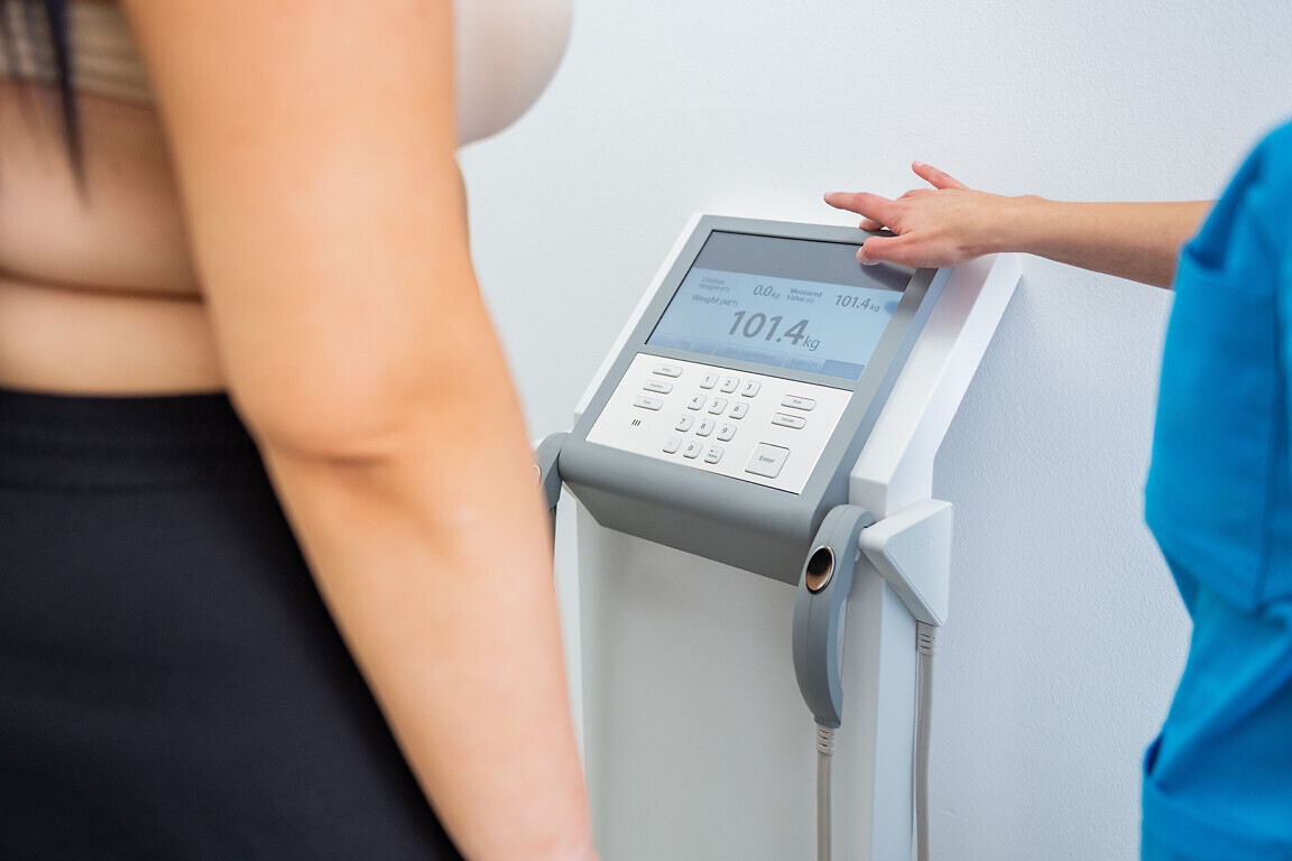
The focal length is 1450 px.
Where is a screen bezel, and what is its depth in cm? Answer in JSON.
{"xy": [771, 371], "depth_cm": 132.5}
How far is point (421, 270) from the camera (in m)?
0.719
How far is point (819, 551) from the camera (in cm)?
119.3
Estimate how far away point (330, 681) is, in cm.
77.8
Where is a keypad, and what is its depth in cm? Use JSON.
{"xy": [722, 420], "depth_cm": 131.3}
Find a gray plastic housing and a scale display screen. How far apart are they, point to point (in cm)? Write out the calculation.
Gray plastic housing: at (725, 499), depth ≈ 125.7 cm
Scale display screen: at (783, 304), depth ≈ 135.6 cm
Gap across the image ≈ 18.7 cm
Depth gap = 135.6 - 125.7 = 9.9 cm
Total distance = √(gap across the image² + depth gap²) = √(18.7² + 9.9²) = 21.2 cm
